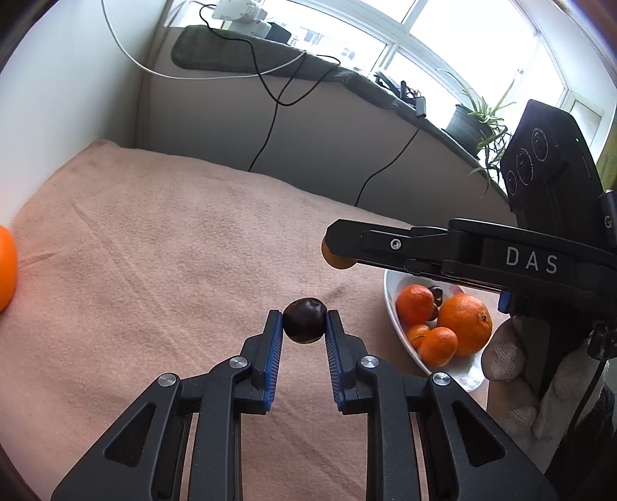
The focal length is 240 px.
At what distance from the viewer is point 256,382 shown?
7.1cm

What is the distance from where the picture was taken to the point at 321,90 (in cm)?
33.9

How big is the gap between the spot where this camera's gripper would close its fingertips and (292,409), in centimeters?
6.7

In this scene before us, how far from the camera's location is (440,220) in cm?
59.4

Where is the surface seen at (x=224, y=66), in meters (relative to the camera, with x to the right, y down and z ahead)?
(-0.133, -0.318, 0.286)

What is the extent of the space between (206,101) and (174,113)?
0.220ft

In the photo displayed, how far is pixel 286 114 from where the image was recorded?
1.192 ft

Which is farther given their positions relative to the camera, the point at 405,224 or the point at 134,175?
the point at 405,224

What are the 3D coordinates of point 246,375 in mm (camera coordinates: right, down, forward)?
(-20, 42, 74)

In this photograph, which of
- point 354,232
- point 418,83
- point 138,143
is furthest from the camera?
point 418,83

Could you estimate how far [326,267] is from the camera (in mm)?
241

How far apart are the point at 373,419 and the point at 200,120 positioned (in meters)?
0.466

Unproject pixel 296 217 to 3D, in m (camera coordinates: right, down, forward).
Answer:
(-0.009, -0.046, 0.278)

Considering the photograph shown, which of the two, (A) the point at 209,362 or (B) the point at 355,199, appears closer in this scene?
(A) the point at 209,362

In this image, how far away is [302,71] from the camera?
311 mm

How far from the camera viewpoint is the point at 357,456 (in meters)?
0.119

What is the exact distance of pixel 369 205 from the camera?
52.4cm

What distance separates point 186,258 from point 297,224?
0.135 meters

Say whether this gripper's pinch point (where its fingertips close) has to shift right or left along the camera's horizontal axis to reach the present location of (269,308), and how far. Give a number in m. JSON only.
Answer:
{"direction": "left", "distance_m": 0.027}

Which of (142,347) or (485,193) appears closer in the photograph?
(142,347)

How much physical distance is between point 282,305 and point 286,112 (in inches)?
13.33

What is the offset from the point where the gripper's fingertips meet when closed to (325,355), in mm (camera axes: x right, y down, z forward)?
(17, 43, 43)

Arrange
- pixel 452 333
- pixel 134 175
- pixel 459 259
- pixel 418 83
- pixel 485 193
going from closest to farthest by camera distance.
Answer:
pixel 459 259, pixel 452 333, pixel 134 175, pixel 485 193, pixel 418 83

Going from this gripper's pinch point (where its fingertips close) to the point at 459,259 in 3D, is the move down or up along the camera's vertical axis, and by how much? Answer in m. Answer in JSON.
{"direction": "up", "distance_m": 0.034}

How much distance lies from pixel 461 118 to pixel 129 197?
747mm

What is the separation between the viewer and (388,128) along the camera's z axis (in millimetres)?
399

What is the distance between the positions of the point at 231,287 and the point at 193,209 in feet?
0.315
